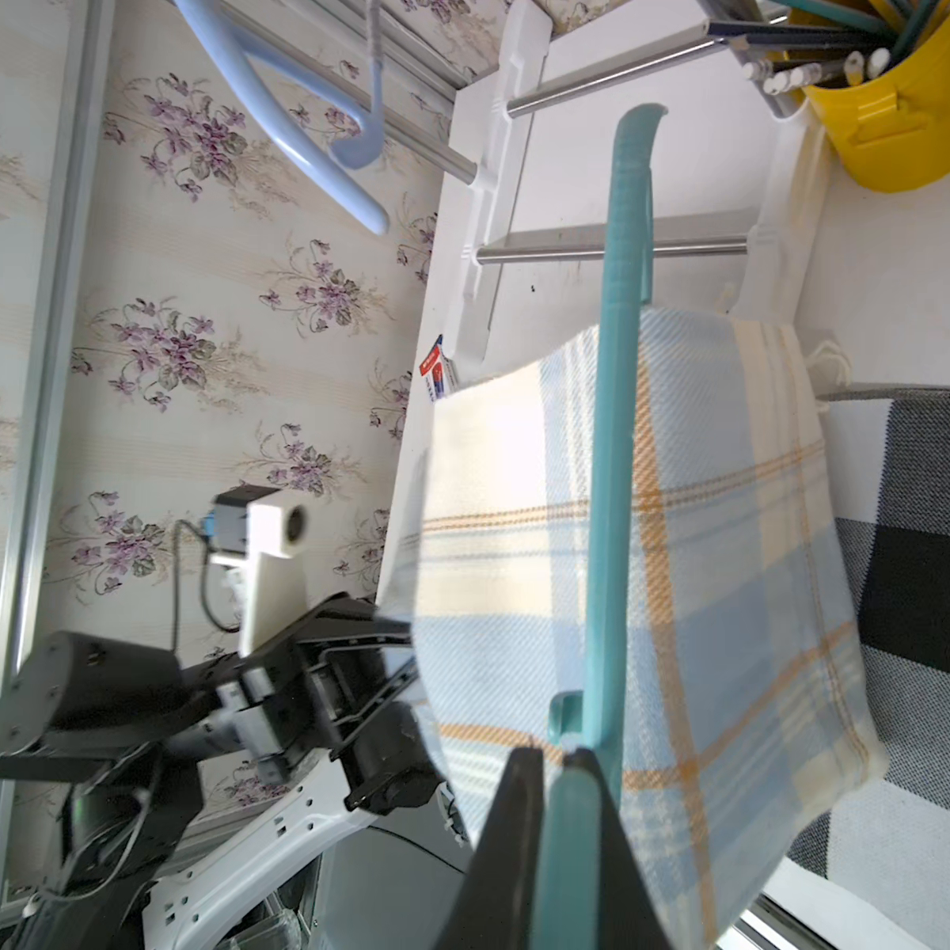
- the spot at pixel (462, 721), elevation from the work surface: 24cm.
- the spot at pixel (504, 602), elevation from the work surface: 24cm.
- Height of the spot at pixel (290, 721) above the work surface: 29cm.
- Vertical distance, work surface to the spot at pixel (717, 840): 18cm.
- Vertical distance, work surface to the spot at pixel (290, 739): 29cm.
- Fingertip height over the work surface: 34cm.
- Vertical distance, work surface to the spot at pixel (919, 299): 0cm.
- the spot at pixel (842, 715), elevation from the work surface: 5cm.
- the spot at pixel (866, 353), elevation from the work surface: 0cm.
